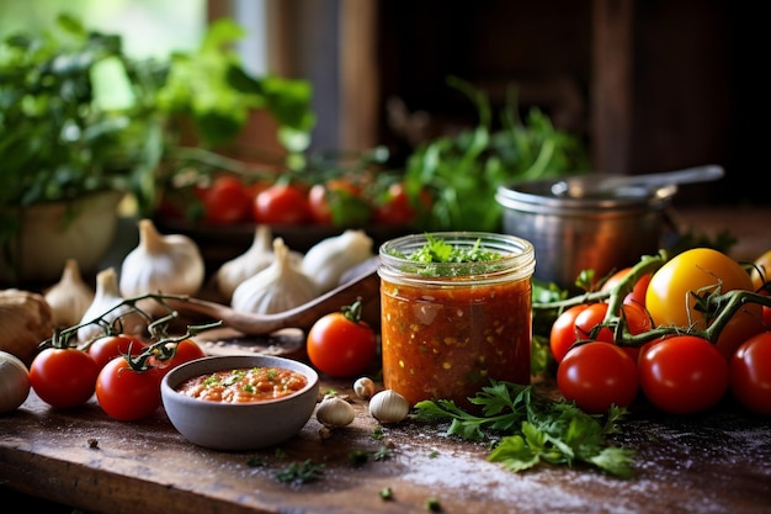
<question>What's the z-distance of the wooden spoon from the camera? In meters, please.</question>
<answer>Maybe 0.932 m.</answer>
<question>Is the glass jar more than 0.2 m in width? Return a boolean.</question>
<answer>False</answer>
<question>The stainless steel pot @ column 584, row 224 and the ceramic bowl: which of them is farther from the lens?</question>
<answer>It would be the stainless steel pot.</answer>
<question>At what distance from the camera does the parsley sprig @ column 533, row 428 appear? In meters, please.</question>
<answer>0.767 m.</answer>
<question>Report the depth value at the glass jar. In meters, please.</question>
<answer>It's roughly 0.808 m from the lens.</answer>
